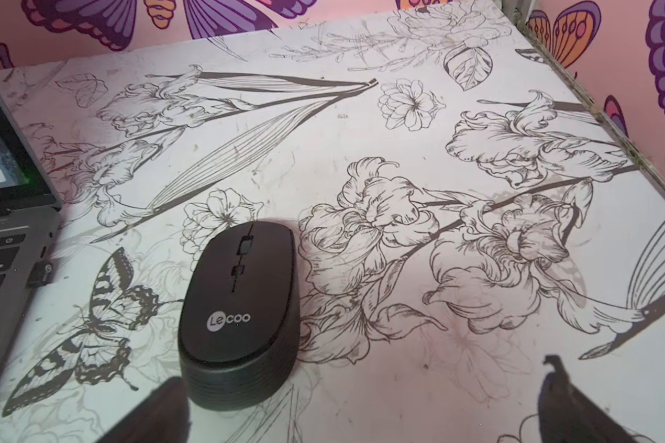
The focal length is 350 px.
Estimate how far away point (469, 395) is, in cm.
17.1
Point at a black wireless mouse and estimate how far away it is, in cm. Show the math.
Location: (239, 324)
Opposite edges: (238, 225), (238, 408)
Size in pixels = 408 - 225 = 183 px
Actual size: about 9.3 cm
Distance from the camera = focal length * actual size / size in pixels = 350 * 9.3 / 183 = 17.8 cm
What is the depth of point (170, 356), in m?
0.190
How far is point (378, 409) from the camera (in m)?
0.170
